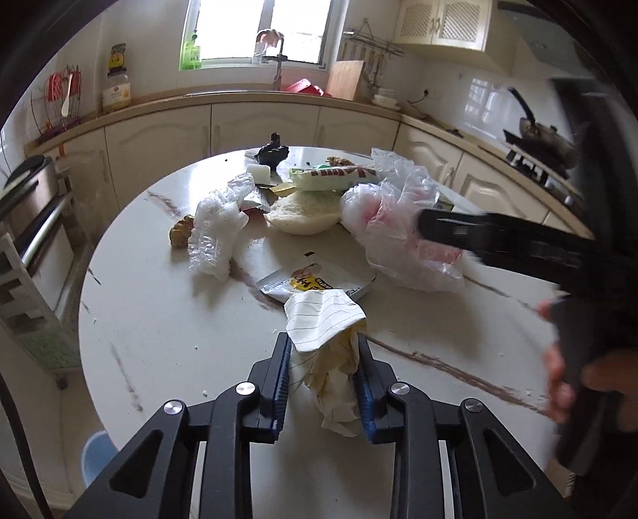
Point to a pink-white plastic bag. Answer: <399, 223>
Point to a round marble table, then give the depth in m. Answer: <160, 339>, 0.160 metres
